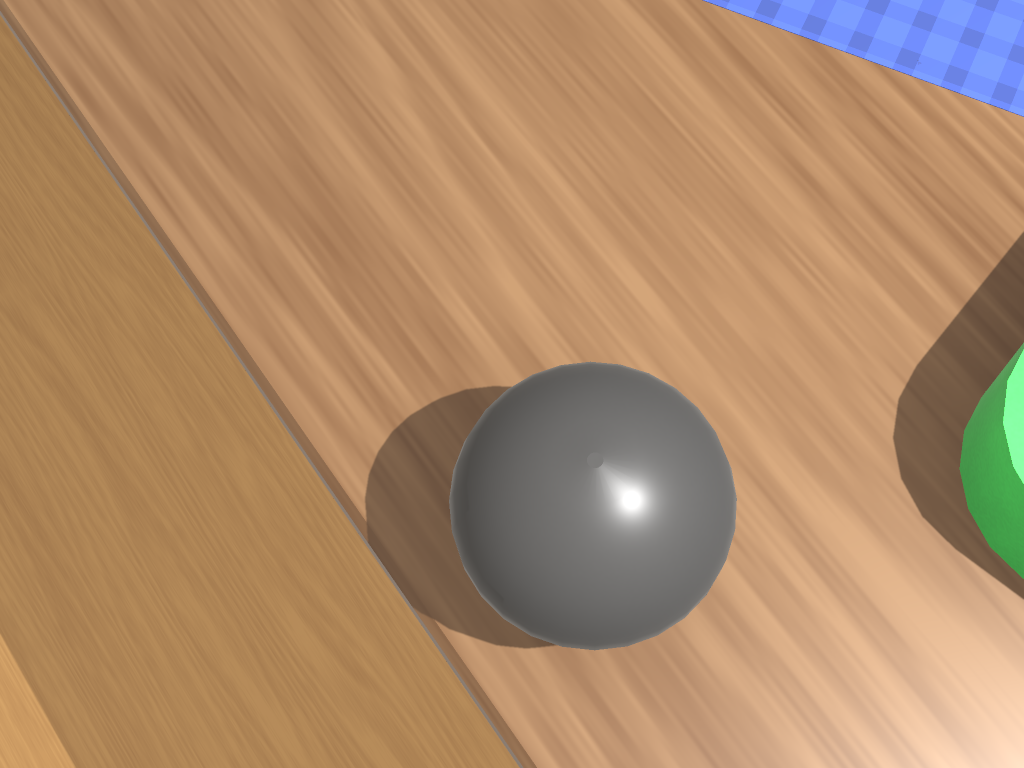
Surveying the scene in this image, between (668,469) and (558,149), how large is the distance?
0.335 ft

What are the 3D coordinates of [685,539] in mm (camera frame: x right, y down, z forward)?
(28, 25, 205)

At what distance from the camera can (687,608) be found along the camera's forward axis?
21.5cm

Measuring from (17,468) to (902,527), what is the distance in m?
0.85

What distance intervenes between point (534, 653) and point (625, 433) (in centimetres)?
5.8

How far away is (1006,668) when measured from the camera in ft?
0.78

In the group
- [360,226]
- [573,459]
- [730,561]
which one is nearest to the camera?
[573,459]

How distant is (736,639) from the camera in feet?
0.79

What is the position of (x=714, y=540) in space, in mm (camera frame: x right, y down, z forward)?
(33, 26, 210)

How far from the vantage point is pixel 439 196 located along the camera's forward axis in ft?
0.91

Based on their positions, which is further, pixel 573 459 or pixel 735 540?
pixel 735 540

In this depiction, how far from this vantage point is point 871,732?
0.23m

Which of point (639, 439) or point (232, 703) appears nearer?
point (639, 439)

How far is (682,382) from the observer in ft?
0.85

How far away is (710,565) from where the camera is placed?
21.2 cm

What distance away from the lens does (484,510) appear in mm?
209

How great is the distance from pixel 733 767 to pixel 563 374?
0.261 ft
